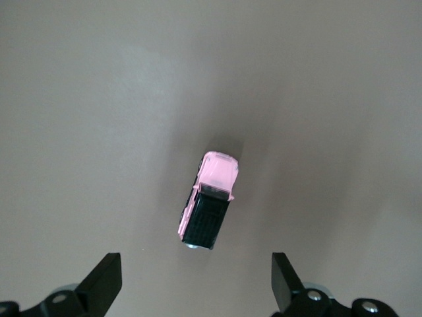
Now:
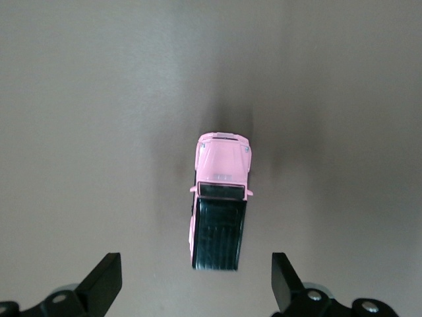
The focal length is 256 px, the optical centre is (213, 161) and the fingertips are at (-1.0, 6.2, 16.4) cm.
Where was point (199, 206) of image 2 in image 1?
[198, 198]
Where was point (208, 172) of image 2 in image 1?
[208, 177]
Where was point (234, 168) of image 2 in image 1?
[225, 179]
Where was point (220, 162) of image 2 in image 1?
[217, 173]
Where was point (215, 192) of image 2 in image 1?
[210, 191]
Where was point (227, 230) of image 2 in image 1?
[213, 218]
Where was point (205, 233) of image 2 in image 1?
[197, 218]
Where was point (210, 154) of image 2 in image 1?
[212, 166]
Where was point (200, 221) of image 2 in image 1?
[196, 209]
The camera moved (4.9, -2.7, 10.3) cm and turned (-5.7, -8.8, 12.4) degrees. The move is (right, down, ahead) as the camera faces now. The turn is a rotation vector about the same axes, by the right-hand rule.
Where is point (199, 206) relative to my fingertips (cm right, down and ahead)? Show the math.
Same point in image 1: (198, 198)
Lens distortion: small
Corrected for the turn = (198, 198) rotated by (5.7, 8.8, -12.4) degrees = (243, 171)
Shift in x = 243 − 199 = 44 px
Pixels from centre = 243 − 213 = 30 px
Depth = (focal length × move right − pixels from centre × move ahead) / shift = (256 × 4.9 − 30 × 10.3) / 44 = (1254.4 − 309) / 44 = 945.4 / 44 = 21.5 cm
Right of the camera = (x − centre x) × depth / focal length = (199 − 213) × 21.5 / 256 = -1.2 cm
Down from the camera = (y − centre y) × depth / focal length = (206 − 161) × 21.5 / 256 = 3.8 cm
From the fingertips = (right, down, depth) − fingertips = (-1.2, 3.8, 21.5) − (-1.0, 6.2, 16.4) = (-0.2, -2.4, 5.1) cm
If I closed now, would that point be between the fingertips? no
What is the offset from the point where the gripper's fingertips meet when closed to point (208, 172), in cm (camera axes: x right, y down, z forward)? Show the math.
Same point in image 1: (208, 177)
Lens distortion: small
Corrected for the turn = (208, 177) rotated by (5.7, 8.8, -12.4) degrees = (248, 148)
Shift in x = 248 − 208 = 40 px
Pixels from centre = 248 − 213 = 35 px
Depth = (focal length × move right − pixels from centre × move ahead) / shift = (256 × 4.9 − 35 × 10.3) / 40 = (1254.4 − 360.5) / 40 = 893.9 / 40 = 22.3 cm
Right of the camera = (x − centre x) × depth / focal length = (208 − 213) × 22.3 / 256 = -0.4 cm
Down from the camera = (y − centre y) × depth / focal length = (172 − 161) × 22.3 / 256 = 1.0 cm
From the fingertips = (right, down, depth) − fingertips = (-0.4, 1.0, 22.3) − (-1.0, 6.2, 16.4) = (0.6, -5.2, 5.9) cm
If I closed now, would that point be between the fingertips? no
